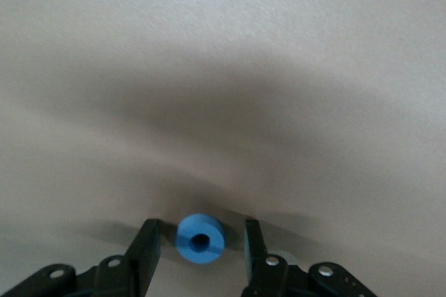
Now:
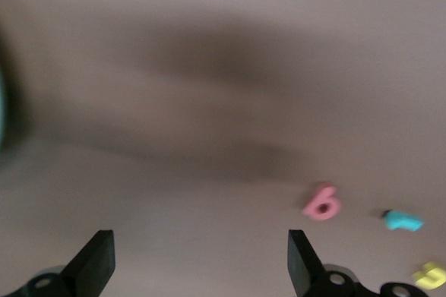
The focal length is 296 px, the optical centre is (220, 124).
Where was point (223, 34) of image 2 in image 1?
[112, 86]
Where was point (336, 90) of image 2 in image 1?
[268, 181]
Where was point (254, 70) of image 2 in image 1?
[154, 140]
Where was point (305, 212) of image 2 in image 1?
out of view
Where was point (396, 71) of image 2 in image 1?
[351, 166]
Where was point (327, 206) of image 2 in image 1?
out of view
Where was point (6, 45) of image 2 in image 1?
out of view
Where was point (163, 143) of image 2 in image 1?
[20, 226]
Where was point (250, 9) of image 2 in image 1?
[152, 57]
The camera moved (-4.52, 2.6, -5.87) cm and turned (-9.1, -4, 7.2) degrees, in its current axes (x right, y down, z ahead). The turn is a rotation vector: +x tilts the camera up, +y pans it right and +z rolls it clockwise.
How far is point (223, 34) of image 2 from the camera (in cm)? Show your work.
In image 1: (112, 86)
Lens distortion: small
Without the rotation = (112, 86) rotated by (9.1, 4, -7.2) degrees = (125, 51)
Disparity in x = 125 - 223 = -98 px
Pixels from centre = 125 - 220 = -95 px
Depth = (focal length * move right - pixels from centre * move ahead) / disparity = (296 * (-4.52) - (-95) * (-5.87)) / (-98) = (-1337.92 - 557.65) / (-98) = -1895.57 / (-98) = 19.3 cm
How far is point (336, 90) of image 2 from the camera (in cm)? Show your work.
In image 1: (268, 181)
Lens distortion: small
Without the rotation = (268, 181) rotated by (9.1, 4, -7.2) degrees = (292, 126)
Disparity in x = 292 - 336 = -44 px
Pixels from centre = 292 - 220 = 72 px
Depth = (focal length * move right - pixels from centre * move ahead) / disparity = (296 * (-4.52) - 72 * (-5.87)) / (-44) = (-1337.92 - (-422.64)) / (-44) = -915.28 / (-44) = 20.8 cm
